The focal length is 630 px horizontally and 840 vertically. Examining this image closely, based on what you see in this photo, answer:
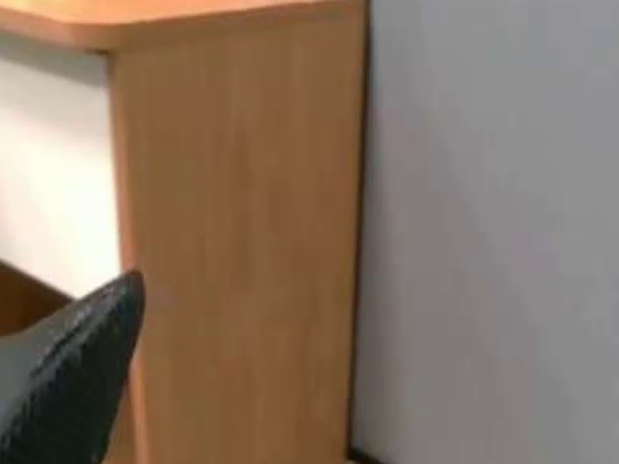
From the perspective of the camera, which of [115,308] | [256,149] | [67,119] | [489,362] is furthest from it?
[489,362]

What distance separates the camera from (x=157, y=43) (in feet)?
1.470

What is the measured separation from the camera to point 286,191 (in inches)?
23.54

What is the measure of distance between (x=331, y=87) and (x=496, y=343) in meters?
0.267

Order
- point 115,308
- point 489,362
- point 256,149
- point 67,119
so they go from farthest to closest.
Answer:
point 489,362 > point 256,149 > point 67,119 > point 115,308

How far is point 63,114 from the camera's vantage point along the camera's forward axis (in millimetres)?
468

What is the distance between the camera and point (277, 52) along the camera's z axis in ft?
1.816

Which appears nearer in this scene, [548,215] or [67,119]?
[67,119]

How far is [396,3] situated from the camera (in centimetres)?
63.6

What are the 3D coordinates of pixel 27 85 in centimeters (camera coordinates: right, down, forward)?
(-20.5, -7.9, 48.3)

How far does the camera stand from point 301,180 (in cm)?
61.6

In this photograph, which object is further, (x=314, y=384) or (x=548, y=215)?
(x=314, y=384)

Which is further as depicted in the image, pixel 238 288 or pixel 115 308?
pixel 238 288

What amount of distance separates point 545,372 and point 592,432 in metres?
0.066

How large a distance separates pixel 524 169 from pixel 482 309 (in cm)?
12.5

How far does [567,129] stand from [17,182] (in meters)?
0.475

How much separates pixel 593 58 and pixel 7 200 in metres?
0.507

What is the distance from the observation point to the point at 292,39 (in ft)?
1.858

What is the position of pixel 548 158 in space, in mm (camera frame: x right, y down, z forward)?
(228, -53, 584)

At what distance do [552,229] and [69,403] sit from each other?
1.885ft

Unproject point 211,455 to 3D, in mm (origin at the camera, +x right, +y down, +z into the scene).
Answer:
(-89, 154, 576)

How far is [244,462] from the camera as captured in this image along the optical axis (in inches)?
24.47

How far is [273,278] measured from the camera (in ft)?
1.984
